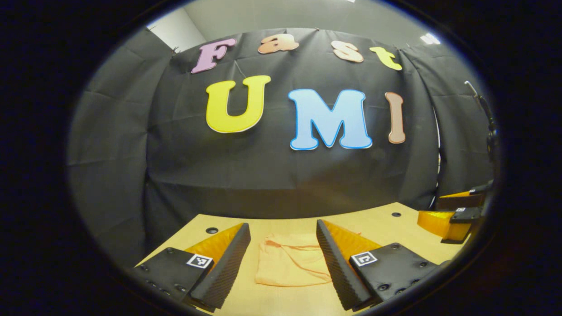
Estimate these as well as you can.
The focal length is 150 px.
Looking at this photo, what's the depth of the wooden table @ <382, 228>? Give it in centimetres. Around 42.8 centimetres.
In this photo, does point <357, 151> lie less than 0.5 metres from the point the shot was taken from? no
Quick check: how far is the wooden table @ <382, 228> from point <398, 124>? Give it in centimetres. Estimated: 64.6 centimetres.
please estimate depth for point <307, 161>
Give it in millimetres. Point <307, 161> sits about 641 millimetres away.
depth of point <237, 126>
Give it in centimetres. Estimated at 67.1 centimetres.
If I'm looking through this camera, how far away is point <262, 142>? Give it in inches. 25.8 inches from the camera.
